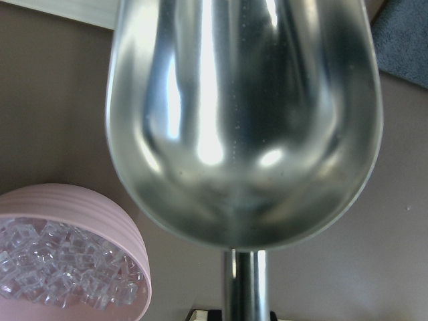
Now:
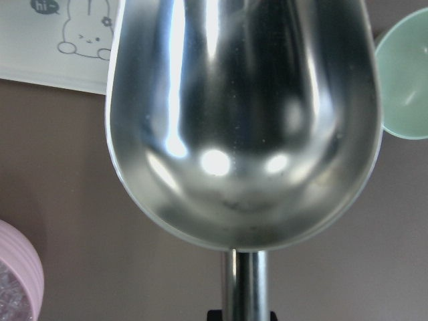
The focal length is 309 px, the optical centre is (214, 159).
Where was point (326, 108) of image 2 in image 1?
moved
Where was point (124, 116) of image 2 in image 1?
moved
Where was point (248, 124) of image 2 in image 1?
moved
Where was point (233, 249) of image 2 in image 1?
moved
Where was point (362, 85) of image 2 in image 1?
moved
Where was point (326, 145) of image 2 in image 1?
moved
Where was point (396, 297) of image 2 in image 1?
out of view
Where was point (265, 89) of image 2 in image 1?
moved
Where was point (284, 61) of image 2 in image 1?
moved
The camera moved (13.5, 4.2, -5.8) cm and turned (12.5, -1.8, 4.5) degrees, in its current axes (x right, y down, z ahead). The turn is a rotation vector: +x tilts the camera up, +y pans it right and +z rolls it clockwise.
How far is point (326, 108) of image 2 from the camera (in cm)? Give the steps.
Same point in image 1: it moved, so can't triangulate
Depth ~ 14.6 cm
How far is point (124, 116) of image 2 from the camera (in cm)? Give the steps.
Same point in image 1: it moved, so can't triangulate
Depth ~ 14.2 cm
